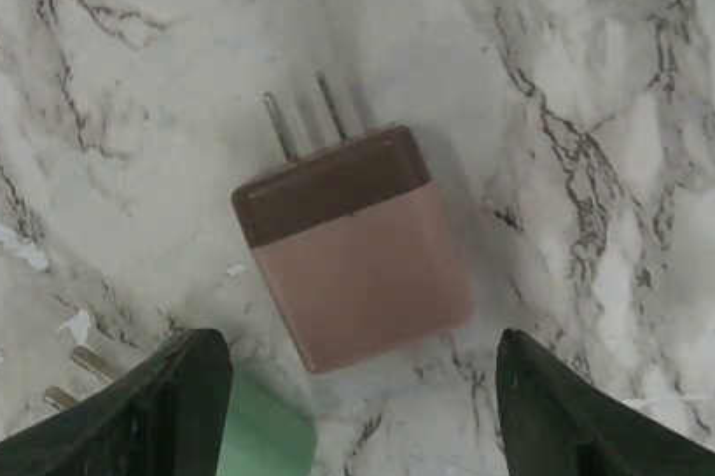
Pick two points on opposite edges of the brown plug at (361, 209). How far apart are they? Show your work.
Physical size ≈ 4.0 cm
Edges: (252, 255), (432, 181)
Apparent size = √((432 − 252)² + (255 − 181)²) = 195 px
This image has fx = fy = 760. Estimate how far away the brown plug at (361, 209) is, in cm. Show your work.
Depth = focal length × physical size / apparent size = 760 × 4.0 / 195 = 15.6 cm
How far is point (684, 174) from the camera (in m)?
0.178
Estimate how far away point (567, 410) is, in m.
0.098
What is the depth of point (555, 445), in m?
0.094
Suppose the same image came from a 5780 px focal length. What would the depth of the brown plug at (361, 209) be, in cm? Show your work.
Depth = focal length × physical size / apparent size = 5780 × 4.0 / 195 = 118.6 cm
